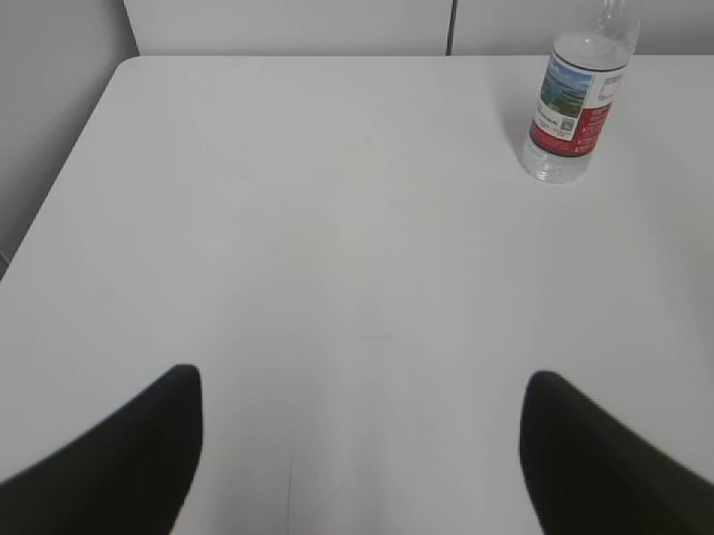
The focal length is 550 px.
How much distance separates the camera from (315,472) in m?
0.342

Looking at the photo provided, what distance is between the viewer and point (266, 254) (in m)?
0.467

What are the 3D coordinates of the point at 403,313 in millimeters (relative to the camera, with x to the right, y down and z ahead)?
(36, 50, 425)

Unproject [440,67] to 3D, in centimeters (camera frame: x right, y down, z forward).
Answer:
(10.3, -22.5, 68.1)

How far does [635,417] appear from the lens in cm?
36.6

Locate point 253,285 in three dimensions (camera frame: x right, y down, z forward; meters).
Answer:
(-0.084, 0.030, 0.444)

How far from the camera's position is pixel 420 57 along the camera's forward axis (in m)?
0.699

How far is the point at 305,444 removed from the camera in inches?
13.95

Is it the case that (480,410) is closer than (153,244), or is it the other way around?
(480,410)

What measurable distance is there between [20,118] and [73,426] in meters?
0.332

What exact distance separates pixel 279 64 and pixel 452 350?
0.450 meters

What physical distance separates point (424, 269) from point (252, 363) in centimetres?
15.9

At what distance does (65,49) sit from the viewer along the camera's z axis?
0.601 metres

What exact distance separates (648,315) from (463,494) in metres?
0.206

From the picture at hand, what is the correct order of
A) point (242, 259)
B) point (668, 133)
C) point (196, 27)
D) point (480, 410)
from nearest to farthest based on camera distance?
point (480, 410), point (242, 259), point (668, 133), point (196, 27)

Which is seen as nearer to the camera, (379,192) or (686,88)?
(379,192)

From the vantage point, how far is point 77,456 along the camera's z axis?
7.9cm

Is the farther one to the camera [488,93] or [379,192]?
[488,93]

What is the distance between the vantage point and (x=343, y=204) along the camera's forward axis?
510mm

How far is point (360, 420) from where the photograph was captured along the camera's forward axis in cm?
36.5

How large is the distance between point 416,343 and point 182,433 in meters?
0.315

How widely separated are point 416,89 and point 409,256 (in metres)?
0.268

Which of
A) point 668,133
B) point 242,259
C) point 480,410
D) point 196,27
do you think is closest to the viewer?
point 480,410
